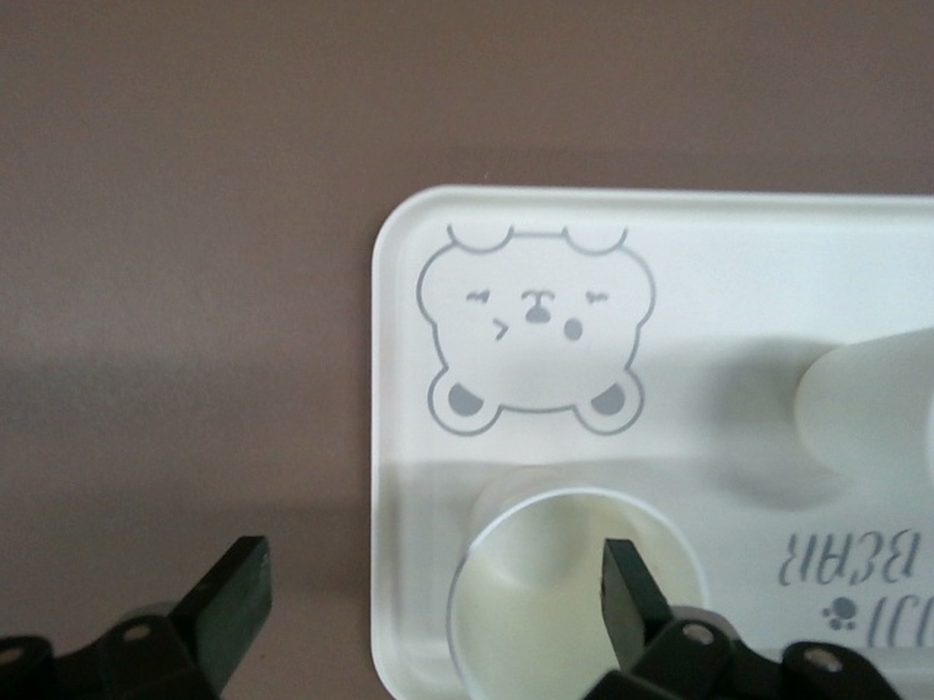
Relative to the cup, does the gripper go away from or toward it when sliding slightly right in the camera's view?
toward
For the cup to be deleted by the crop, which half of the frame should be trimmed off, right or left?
right
